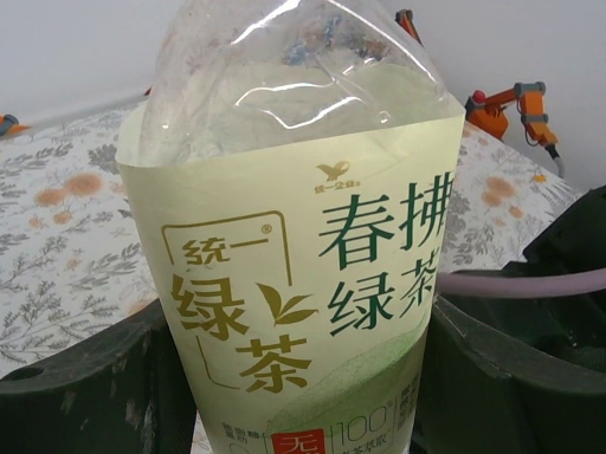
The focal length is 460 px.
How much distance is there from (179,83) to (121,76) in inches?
27.71

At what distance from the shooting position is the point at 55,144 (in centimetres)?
60.2

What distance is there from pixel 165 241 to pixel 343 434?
60 mm

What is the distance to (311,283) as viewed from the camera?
0.08 meters

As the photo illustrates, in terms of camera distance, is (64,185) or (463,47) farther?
(463,47)

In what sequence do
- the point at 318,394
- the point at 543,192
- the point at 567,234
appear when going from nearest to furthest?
the point at 318,394 < the point at 567,234 < the point at 543,192

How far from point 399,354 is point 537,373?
0.03 meters

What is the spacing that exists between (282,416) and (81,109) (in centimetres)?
71.1

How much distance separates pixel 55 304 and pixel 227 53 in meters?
0.44

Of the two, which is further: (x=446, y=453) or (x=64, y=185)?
(x=64, y=185)

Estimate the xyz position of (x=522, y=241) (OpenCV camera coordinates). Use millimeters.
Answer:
(300, 20, 631)

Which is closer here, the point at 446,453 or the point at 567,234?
the point at 446,453

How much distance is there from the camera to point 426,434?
4.57 inches

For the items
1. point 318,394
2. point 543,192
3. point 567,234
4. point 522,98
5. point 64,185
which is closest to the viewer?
point 318,394

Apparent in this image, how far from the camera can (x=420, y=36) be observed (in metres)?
0.91

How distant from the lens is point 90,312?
44.5cm

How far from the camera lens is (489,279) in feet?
0.63

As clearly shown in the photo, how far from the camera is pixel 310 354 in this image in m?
0.09

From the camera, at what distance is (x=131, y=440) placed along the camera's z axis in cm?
8.6

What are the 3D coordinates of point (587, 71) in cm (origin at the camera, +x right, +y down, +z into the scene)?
(45.6, -24.9, 73.7)

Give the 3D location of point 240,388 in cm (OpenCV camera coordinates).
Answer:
(-1.3, 3.3, 9.4)

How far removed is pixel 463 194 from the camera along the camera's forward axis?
683mm
